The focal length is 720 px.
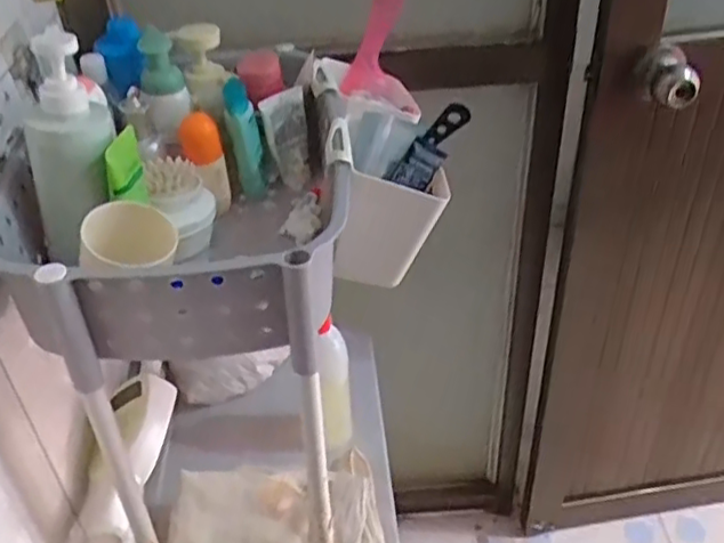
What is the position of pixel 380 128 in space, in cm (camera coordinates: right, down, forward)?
(1.8, -13.3, 67.2)

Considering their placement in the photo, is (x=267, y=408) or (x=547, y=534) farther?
(x=547, y=534)

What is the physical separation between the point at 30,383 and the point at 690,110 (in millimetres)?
731

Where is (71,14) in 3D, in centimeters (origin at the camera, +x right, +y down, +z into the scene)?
(-30.6, -27.1, 75.9)

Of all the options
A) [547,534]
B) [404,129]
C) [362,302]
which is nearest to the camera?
[404,129]

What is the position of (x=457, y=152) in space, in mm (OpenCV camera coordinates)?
(116, -146, 882)

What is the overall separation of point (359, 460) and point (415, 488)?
0.601 meters

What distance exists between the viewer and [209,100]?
2.428 feet

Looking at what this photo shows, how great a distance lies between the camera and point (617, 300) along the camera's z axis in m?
1.265

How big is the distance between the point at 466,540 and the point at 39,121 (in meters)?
1.147

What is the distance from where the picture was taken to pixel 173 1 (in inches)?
32.11

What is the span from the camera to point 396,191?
61.4 cm

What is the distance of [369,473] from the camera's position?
0.883m

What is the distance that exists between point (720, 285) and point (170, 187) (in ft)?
3.017

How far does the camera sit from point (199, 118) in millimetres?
717

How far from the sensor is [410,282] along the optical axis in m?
1.206

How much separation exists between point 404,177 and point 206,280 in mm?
214

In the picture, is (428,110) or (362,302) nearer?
(428,110)

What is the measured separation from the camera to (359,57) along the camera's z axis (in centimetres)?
78.3

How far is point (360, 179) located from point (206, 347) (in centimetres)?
18.7

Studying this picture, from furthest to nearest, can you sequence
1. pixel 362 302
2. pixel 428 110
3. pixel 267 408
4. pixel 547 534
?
pixel 547 534 → pixel 362 302 → pixel 267 408 → pixel 428 110

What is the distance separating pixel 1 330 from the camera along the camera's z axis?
2.046ft
